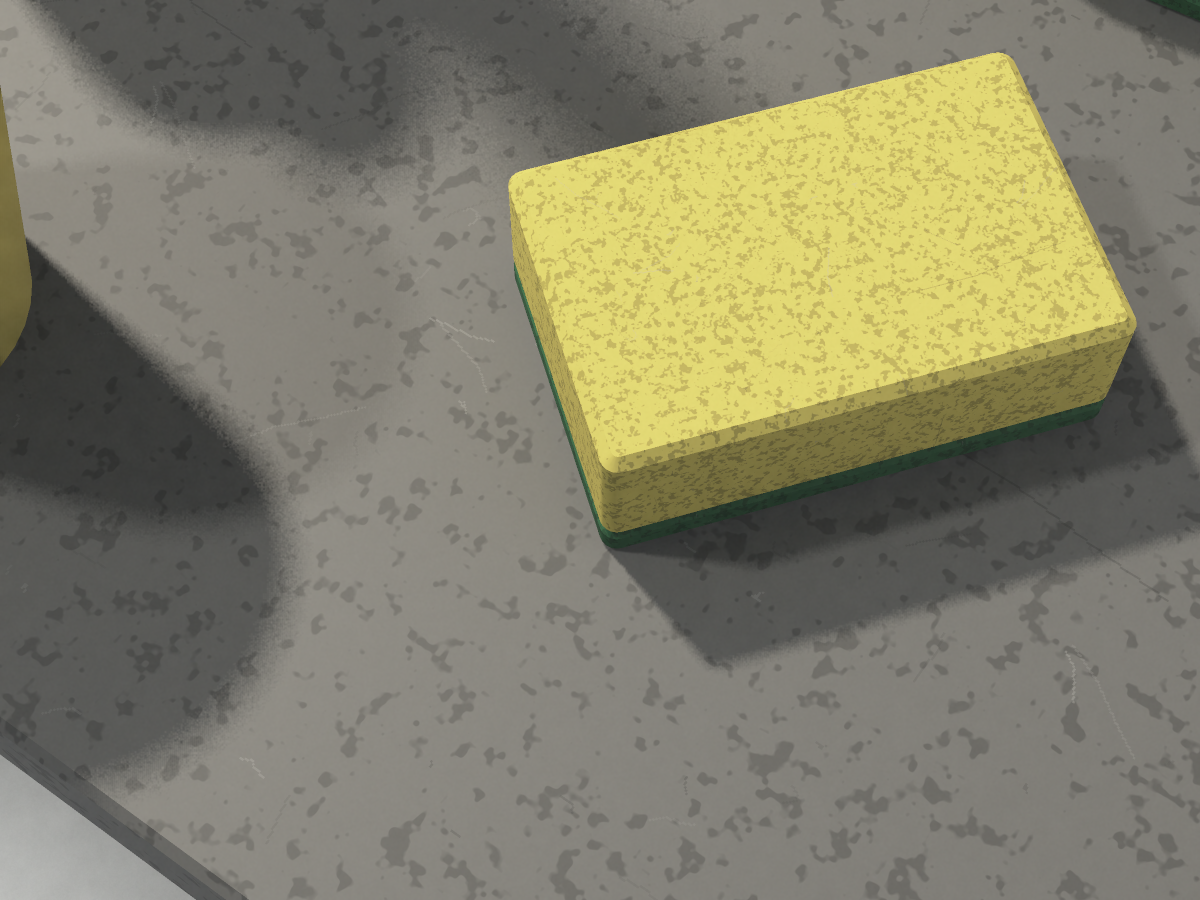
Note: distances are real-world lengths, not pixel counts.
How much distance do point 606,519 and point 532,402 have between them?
0.115 ft

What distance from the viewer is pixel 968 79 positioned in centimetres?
40.1

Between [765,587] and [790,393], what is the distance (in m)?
0.04

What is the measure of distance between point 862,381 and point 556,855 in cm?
9.5

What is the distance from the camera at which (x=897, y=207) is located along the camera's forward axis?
0.39 metres

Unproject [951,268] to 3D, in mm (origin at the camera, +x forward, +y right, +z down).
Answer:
(383, 61, -32)

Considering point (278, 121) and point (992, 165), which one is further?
point (278, 121)

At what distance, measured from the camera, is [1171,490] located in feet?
1.32

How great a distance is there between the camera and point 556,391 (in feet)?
1.33

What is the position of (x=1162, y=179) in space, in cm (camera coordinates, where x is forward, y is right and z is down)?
(43.2, 11.1, -5.3)

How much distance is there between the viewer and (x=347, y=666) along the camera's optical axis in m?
0.39

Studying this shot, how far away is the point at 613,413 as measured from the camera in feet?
1.21

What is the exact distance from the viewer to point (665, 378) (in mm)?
373

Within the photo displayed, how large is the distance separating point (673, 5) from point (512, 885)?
0.19m

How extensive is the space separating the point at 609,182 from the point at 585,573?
70 millimetres

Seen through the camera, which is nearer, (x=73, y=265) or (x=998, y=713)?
(x=998, y=713)

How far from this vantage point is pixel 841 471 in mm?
394

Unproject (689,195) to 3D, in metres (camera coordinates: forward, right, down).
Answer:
(0.390, 0.016, -0.045)

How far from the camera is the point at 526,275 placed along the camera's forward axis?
1.315 feet

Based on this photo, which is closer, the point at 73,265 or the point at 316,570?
the point at 316,570

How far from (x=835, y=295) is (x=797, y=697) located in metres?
0.07
